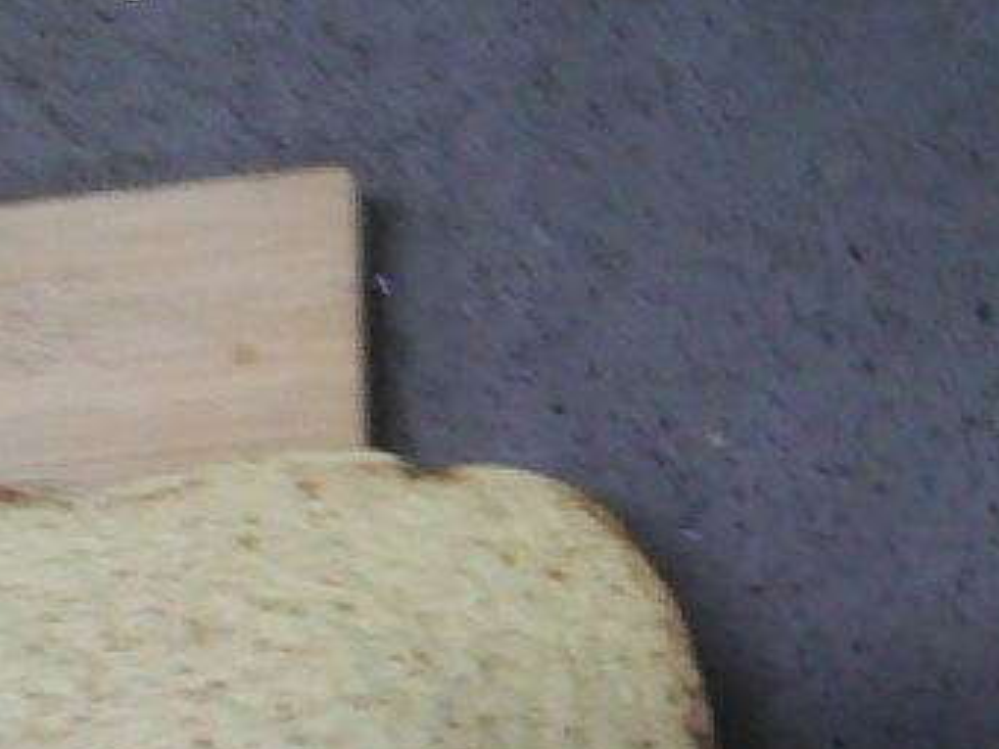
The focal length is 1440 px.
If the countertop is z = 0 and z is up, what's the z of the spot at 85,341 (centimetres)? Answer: It's 1.7 centimeters up.
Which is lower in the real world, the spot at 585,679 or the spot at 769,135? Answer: The spot at 769,135 is lower.
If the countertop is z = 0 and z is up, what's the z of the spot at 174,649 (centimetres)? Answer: It's 3.0 centimeters up.
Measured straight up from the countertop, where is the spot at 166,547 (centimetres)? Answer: Its height is 3.1 centimeters.
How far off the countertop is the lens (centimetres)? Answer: The camera is at 25.5 centimeters.
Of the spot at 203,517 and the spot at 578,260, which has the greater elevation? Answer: The spot at 203,517 is higher.
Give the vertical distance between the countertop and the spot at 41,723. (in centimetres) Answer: It's 2.9 centimeters up.
